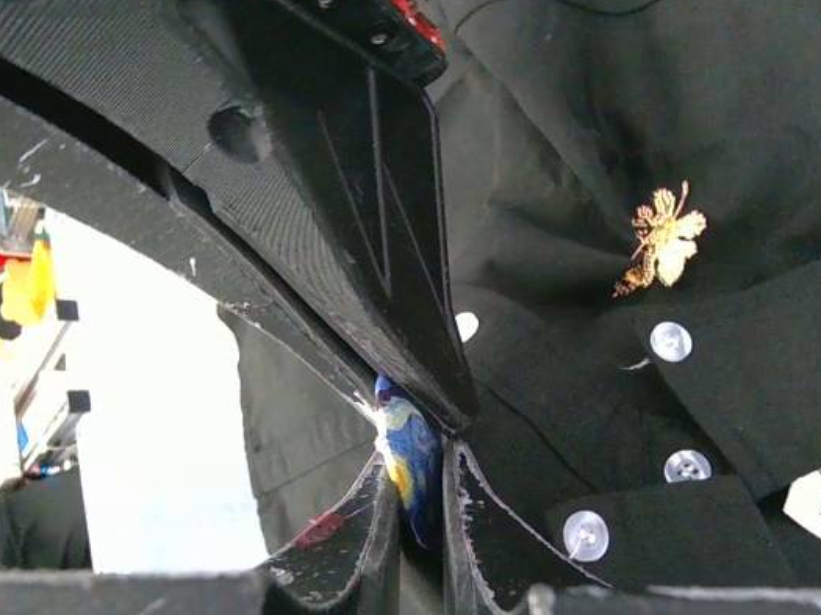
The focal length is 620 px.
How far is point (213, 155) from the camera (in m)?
0.097
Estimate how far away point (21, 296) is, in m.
2.986
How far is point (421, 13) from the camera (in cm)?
13.1
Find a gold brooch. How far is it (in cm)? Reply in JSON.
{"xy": [665, 235], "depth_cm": 22.6}
